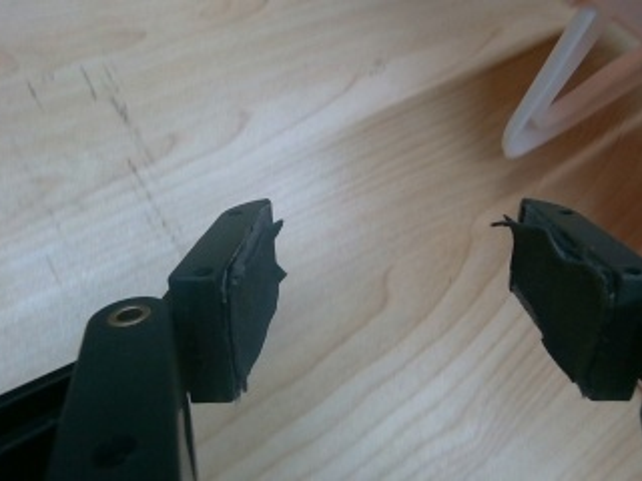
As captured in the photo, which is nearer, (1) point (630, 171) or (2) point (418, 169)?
(2) point (418, 169)

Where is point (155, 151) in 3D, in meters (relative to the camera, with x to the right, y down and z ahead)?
(-0.067, -0.037, 0.186)

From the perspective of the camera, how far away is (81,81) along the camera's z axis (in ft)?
0.63

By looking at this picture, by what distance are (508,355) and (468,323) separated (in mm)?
22

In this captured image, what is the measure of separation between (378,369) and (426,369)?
0.067ft

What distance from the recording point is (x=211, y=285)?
0.08 meters

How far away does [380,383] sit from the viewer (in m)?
0.17

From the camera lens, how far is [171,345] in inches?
2.67

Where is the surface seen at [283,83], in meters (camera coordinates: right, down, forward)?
(-0.017, -0.076, 0.213)

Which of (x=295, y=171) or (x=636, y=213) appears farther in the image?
(x=636, y=213)

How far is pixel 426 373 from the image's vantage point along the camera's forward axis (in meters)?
0.17

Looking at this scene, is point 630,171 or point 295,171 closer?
point 295,171

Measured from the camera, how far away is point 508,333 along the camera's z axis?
7.25 inches

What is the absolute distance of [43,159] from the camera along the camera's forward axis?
17.5 cm

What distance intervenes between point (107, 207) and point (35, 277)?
0.03 m

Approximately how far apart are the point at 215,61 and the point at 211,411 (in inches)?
6.08

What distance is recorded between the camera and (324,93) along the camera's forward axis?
0.707ft

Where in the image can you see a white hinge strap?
(552, 95)
